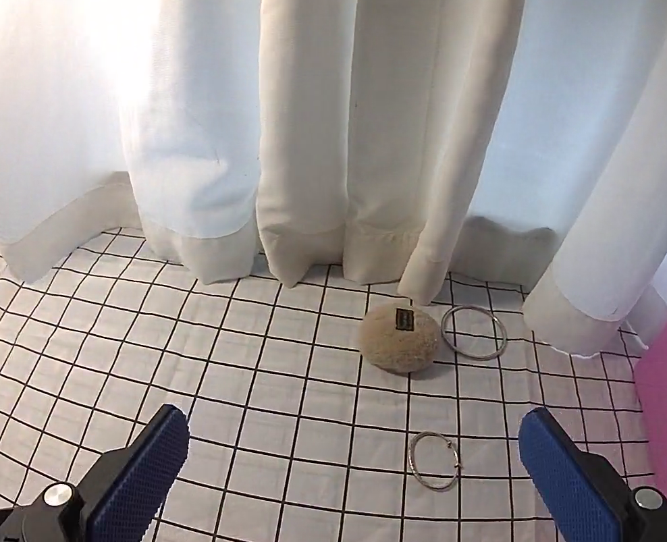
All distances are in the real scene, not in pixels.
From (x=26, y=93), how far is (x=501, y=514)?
0.592 meters

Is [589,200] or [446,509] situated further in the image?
[589,200]

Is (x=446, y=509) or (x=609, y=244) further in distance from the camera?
(x=609, y=244)

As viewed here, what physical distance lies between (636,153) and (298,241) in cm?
33.1

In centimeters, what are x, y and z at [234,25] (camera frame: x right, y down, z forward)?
(-7.5, -18.3, 26.4)

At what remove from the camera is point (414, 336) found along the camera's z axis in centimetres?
36.5

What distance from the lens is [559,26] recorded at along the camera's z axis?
10.56 inches

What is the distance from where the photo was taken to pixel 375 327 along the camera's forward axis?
1.225ft

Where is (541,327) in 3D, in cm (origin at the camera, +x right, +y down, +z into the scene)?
(22.9, 6.1, 41.3)

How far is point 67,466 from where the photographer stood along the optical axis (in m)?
0.281

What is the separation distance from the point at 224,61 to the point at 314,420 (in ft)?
0.999

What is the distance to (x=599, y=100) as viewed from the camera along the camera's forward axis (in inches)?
11.93

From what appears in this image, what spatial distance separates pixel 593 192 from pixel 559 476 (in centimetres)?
34.0

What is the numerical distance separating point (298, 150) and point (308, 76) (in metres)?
0.067

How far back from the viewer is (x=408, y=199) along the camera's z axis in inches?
15.25

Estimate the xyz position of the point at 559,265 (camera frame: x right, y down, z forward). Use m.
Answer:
(0.230, -0.008, 0.378)

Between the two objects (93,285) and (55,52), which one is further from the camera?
(93,285)

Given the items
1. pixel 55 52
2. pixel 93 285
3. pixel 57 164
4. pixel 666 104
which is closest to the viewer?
pixel 666 104

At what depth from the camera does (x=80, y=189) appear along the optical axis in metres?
0.431

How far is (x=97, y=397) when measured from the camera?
1.097 feet

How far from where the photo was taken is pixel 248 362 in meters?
0.381

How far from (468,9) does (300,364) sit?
0.337 m

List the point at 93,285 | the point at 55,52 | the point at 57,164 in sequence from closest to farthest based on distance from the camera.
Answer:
1. the point at 55,52
2. the point at 57,164
3. the point at 93,285
